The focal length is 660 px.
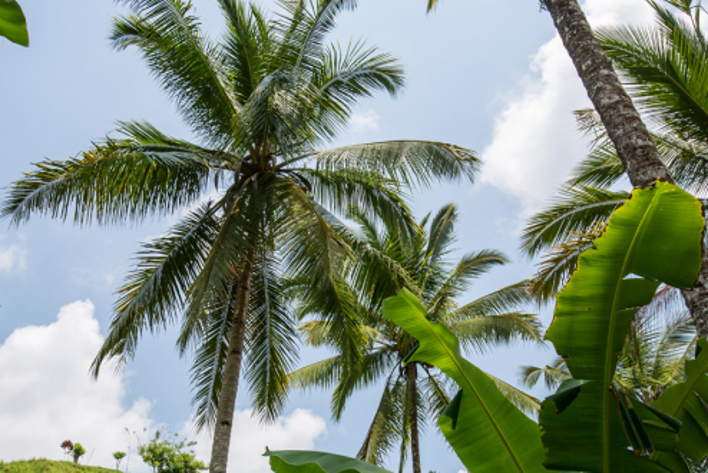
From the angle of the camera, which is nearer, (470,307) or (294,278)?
(294,278)

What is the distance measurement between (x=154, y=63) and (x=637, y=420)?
8.74 metres

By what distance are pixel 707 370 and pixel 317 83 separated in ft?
26.3

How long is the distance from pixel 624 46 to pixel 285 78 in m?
4.19

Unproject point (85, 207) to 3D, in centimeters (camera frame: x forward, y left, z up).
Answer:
(882, 367, 40)

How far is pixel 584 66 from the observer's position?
4.55m

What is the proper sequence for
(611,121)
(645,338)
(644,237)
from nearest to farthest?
1. (644,237)
2. (611,121)
3. (645,338)

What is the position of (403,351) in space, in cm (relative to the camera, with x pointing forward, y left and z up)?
(1334, -94, -230)

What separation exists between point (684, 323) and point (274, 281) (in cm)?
909

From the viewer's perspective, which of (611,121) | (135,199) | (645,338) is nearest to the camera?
(611,121)

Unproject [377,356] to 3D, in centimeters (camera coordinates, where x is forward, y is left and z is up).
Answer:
(1433, -46, -257)

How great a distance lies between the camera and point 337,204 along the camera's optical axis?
10.1m

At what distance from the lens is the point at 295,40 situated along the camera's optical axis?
1013cm

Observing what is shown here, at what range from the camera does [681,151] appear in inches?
361

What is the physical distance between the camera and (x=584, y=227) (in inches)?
380

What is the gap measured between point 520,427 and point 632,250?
2.90 ft

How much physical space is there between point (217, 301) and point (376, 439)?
21.0ft

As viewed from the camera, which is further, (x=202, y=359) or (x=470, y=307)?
(x=470, y=307)

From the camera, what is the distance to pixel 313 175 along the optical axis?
9.73m

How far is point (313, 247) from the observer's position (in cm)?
926

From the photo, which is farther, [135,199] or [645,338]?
[645,338]

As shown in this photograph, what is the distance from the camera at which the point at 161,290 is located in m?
9.20

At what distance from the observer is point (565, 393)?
93.8 inches
